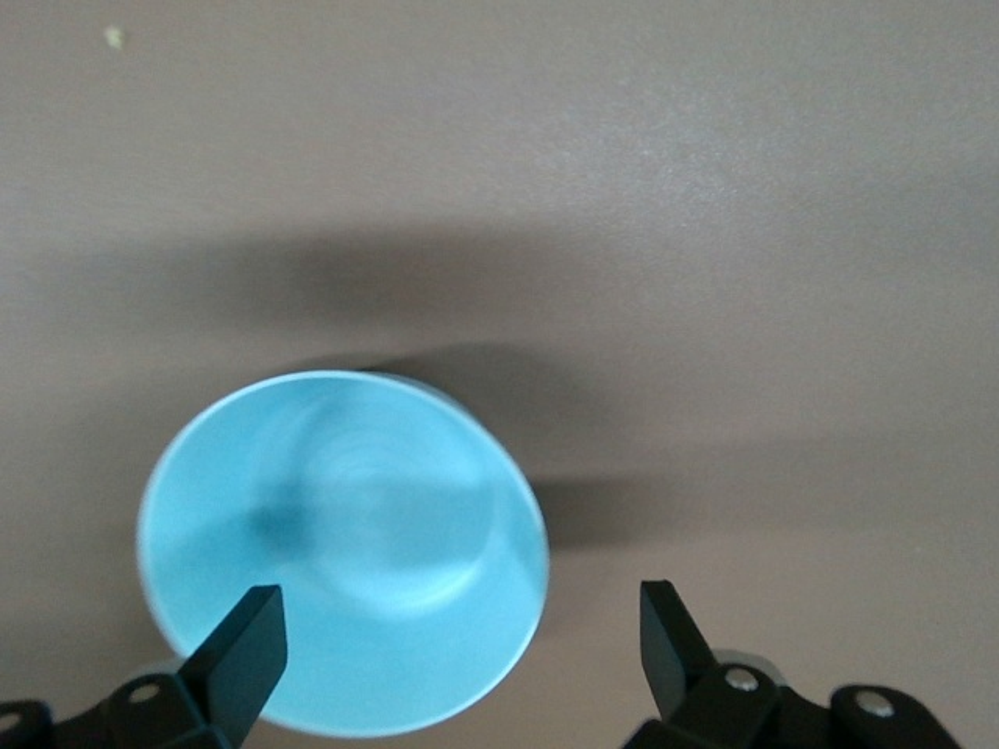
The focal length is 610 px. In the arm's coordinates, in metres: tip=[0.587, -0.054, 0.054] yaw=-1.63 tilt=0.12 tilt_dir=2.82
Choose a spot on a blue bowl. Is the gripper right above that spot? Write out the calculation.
Blue bowl: at (344, 546)
Where the gripper would land: (475, 511)
Error right in the picture ≈ -0.048 m
Error up in the picture ≈ -0.014 m
Picture right, in the arm's axes = (cos(yaw), sin(yaw)) = (cos(-1.63), sin(-1.63)) = (-0.059, -0.998)
Picture up, in the arm's axes = (-sin(yaw), cos(yaw)) = (0.998, -0.059)
Move = error right × picture right + error up × picture up = -0.048 × (-0.059, -0.998) + (-0.014) × (0.998, -0.059) = (-0.011, 0.049) m
New position = tip + move = (0.587, -0.054) + (-0.011, 0.049) = (0.576, -0.005) m
Length of the move = √((-0.011)² + 0.049²) = 0.050 m
Lined up (within 0.02 m)? 0.050 ≥ 0.02, so no
